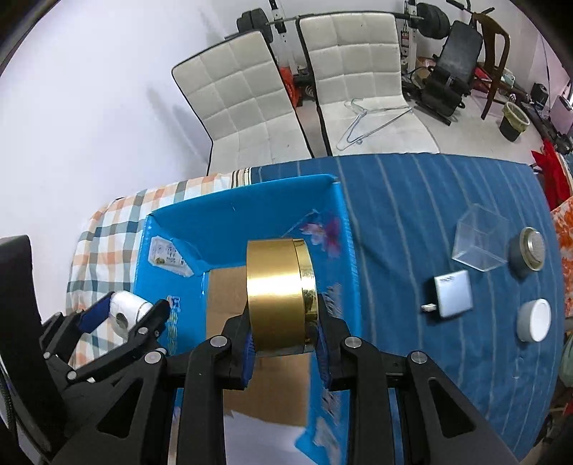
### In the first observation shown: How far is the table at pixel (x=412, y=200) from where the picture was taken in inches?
~11.2 inches

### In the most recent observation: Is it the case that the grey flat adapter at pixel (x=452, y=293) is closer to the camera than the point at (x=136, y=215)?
Yes

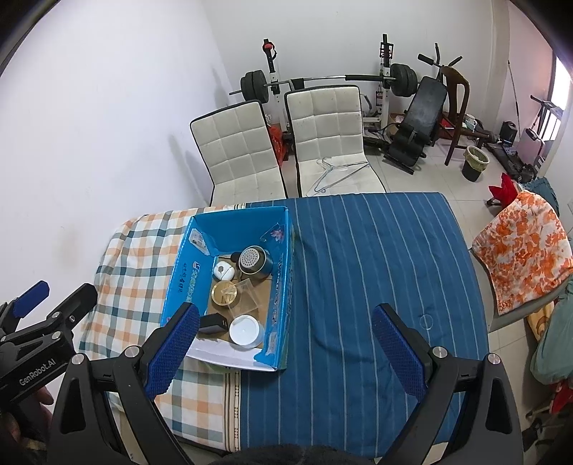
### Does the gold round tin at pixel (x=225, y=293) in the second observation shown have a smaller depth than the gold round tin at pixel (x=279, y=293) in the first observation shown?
No

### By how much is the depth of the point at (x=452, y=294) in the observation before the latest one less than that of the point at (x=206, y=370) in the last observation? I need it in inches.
8.5 inches

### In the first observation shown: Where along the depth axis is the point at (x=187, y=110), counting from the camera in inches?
~36.2 inches

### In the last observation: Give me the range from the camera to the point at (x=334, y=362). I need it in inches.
~15.5 inches

